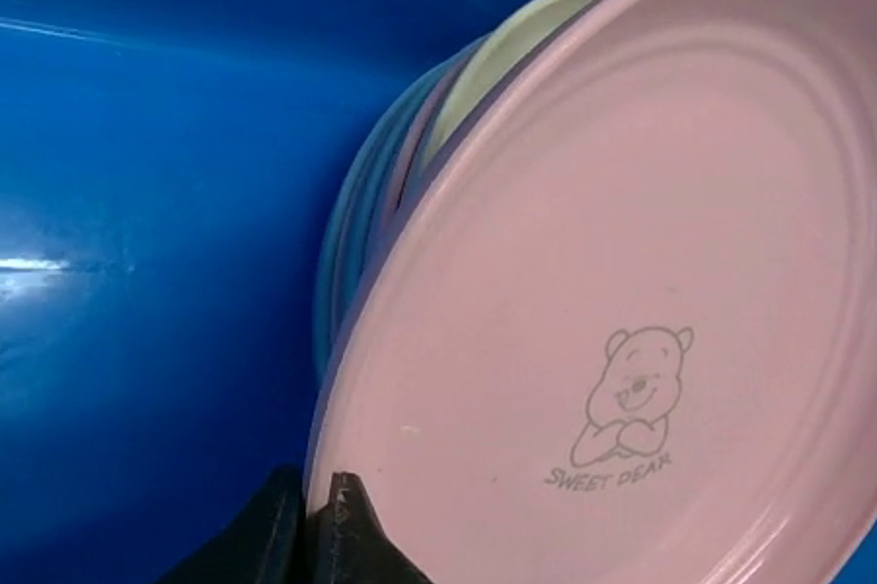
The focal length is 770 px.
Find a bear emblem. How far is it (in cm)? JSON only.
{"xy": [634, 400], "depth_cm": 19.4}
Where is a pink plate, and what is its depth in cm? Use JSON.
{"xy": [651, 345], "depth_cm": 18.7}
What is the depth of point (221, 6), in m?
0.21
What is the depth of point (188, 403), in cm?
22.1
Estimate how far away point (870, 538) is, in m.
0.28
